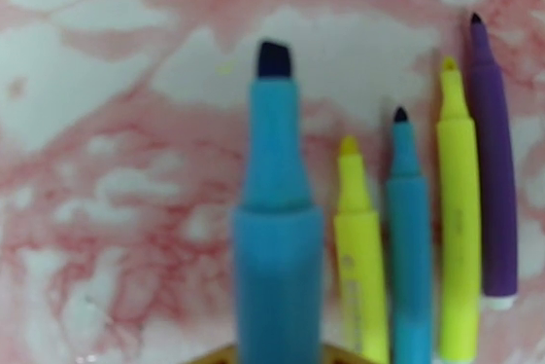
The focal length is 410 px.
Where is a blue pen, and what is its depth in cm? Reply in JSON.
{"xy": [277, 219], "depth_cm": 5.5}
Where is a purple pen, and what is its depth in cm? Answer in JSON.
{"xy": [487, 87], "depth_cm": 14.4}
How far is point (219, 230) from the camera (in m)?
0.136
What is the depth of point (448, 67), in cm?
14.7
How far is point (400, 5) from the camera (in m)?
0.153
